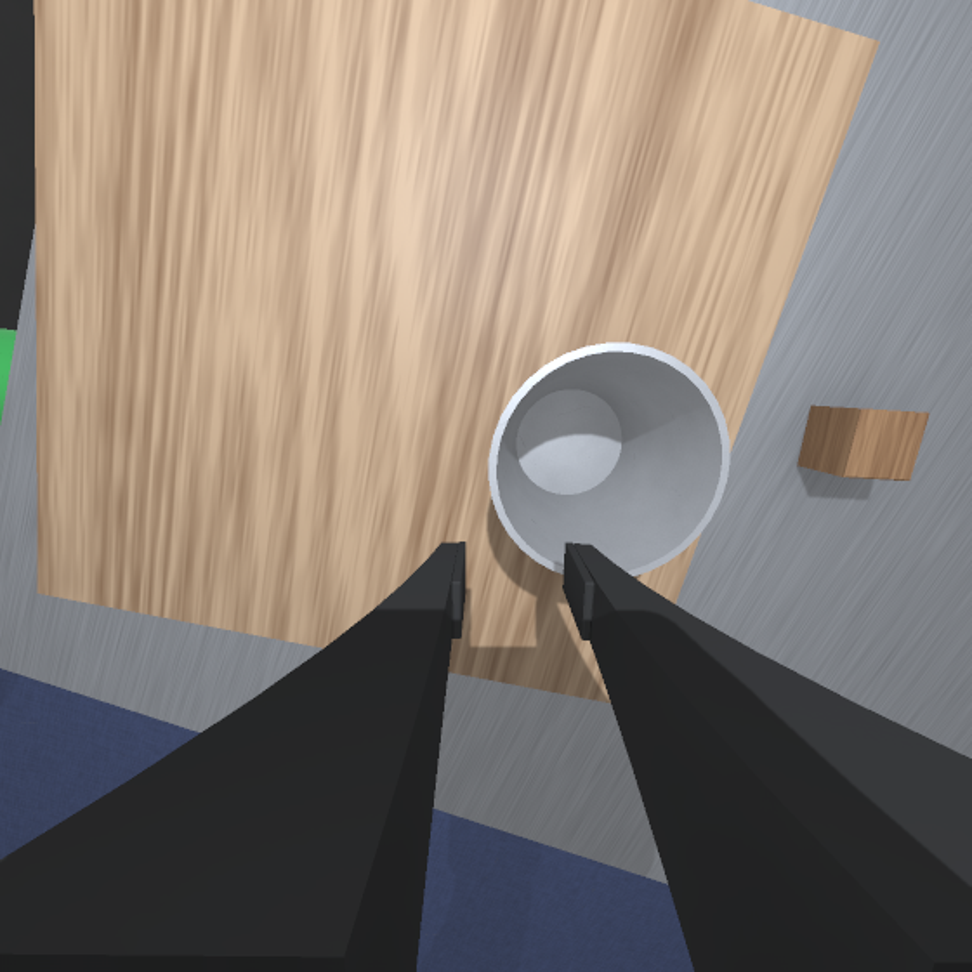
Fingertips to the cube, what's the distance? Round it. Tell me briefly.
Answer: 19 cm away.
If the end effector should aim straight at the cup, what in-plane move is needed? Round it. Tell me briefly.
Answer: 6 cm to the right and 2 cm up, roughly.
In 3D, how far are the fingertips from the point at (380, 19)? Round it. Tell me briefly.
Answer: Something like 25 cm.
